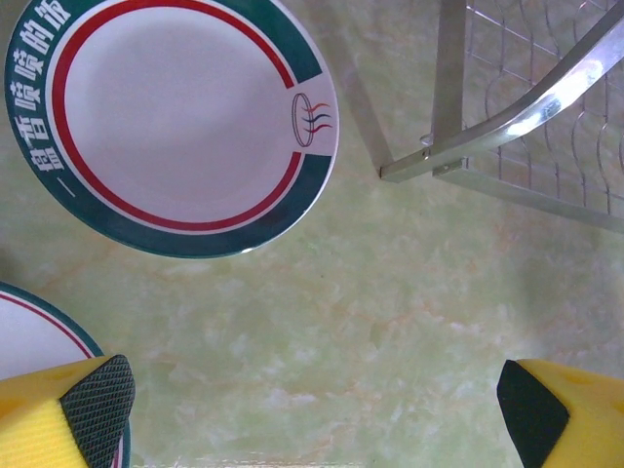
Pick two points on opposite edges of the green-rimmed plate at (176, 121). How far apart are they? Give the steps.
Physical size ~ 19.5 cm
Opposite edges: (13, 128), (337, 128)
Apparent size = 337 - 13 = 324 px
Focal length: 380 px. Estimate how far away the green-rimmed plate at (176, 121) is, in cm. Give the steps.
Depth = focal length * physical size / apparent size = 380 * 19.5 / 324 = 22.9 cm
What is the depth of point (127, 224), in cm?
22.3
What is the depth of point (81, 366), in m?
0.084
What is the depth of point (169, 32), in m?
0.256
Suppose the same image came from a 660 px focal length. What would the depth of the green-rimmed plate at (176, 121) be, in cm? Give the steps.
Depth = focal length * physical size / apparent size = 660 * 19.5 / 324 = 39.7 cm
